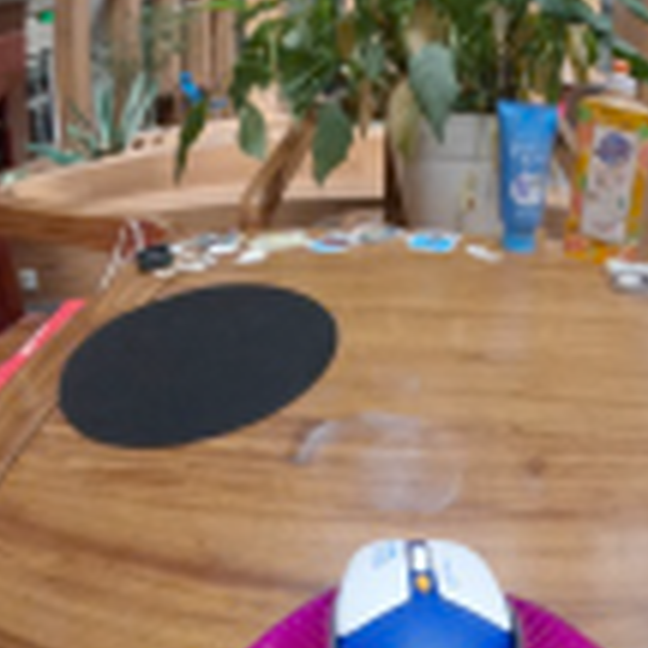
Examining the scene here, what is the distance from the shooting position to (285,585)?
0.201 metres

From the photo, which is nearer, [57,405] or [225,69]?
[57,405]

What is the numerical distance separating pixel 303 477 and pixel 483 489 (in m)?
0.091

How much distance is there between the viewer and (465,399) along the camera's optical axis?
0.305 metres

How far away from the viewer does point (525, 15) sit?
70.9cm

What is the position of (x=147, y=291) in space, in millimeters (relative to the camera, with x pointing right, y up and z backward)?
(-175, 37, -496)

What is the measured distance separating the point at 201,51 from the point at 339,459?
7042 mm

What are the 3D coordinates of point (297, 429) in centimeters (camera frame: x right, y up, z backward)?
(-1.6, -5.8, -29.3)

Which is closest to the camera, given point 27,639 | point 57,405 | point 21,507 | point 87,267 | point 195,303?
point 27,639

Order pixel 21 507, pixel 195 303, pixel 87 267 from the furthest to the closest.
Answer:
pixel 87 267
pixel 195 303
pixel 21 507

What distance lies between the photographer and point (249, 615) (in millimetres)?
189

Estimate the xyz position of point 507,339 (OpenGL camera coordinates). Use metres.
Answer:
(0.131, -0.009, -0.363)

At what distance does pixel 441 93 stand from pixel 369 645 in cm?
74.1

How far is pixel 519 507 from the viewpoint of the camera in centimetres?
22.4

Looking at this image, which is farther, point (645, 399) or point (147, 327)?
point (147, 327)

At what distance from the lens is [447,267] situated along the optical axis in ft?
1.598

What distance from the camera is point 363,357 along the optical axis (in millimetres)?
356

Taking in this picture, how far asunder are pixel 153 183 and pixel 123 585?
7.364 ft

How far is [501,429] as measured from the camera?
0.906 feet

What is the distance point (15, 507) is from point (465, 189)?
864mm

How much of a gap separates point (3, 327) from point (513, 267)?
1672 millimetres

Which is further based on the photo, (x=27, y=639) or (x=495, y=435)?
(x=495, y=435)

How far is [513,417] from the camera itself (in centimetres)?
28.6
